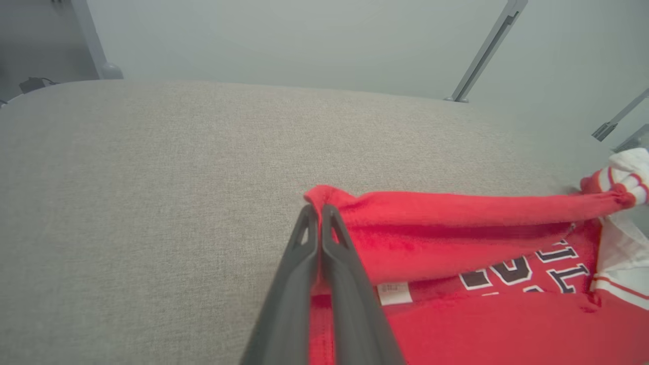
Is it the case that the spot at pixel 406,21 is closer to the camera than the spot at pixel 509,57?

Yes.

Estimate depth: the spot at pixel 207,103.

28.6 cm.

Let me know whether the spot at pixel 415,340 is farther from the camera than 9 cm.

Yes.

Who is nearer to the camera, the spot at pixel 288,186 or the spot at pixel 339,50?

The spot at pixel 288,186.

